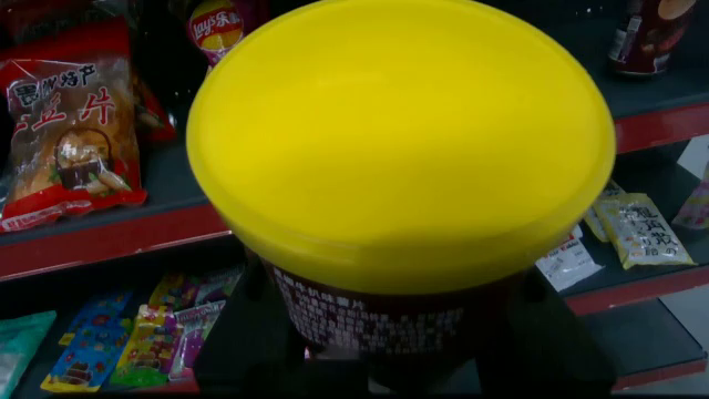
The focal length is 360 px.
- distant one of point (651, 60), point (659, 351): point (659, 351)
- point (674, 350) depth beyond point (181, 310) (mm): 212
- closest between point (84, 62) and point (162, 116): point (84, 62)
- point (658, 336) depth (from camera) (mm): 980
